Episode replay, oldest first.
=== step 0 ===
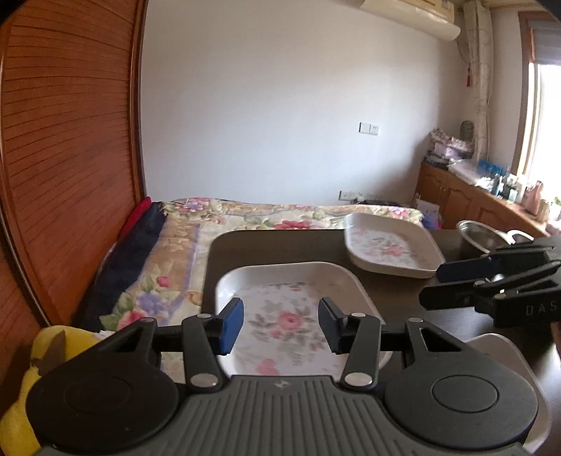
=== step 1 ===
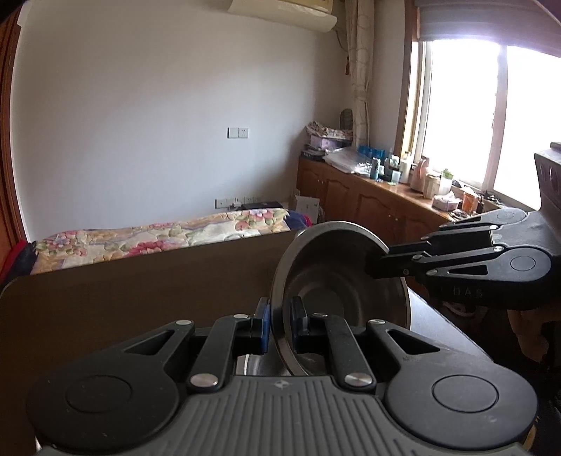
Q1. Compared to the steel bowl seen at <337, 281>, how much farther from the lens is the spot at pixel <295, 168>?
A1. Roughly 1975 mm

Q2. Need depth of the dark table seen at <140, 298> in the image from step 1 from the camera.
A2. Roughly 318 mm

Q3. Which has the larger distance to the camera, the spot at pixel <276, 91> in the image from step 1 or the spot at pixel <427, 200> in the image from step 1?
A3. The spot at pixel <276, 91> in the image from step 1

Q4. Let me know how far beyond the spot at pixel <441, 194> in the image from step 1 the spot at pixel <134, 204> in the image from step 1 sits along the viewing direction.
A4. Roughly 414 mm

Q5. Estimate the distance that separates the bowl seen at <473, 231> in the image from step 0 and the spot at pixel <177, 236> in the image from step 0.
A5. Roughly 936 mm

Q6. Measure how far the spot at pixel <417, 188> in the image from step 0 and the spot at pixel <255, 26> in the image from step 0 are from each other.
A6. Roughly 1936 mm

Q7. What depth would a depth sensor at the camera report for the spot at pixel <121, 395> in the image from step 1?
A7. Roughly 49 mm

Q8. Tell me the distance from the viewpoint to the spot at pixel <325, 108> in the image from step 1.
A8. Roughly 2028 mm

